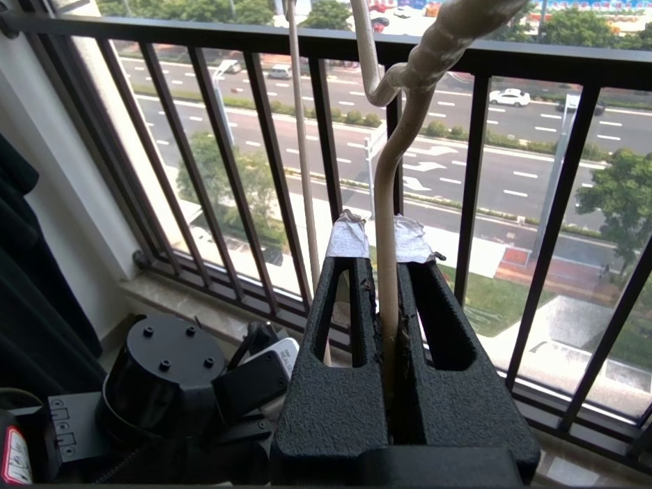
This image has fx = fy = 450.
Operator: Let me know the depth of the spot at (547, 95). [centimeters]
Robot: 58.8 centimeters
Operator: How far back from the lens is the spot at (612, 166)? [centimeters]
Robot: 59.4 centimeters
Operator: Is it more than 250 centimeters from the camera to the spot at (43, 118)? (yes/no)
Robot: No
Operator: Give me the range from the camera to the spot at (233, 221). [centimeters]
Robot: 121.0 centimeters
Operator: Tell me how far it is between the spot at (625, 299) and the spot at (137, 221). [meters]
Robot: 1.314 meters
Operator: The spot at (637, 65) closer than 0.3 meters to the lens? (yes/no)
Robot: No
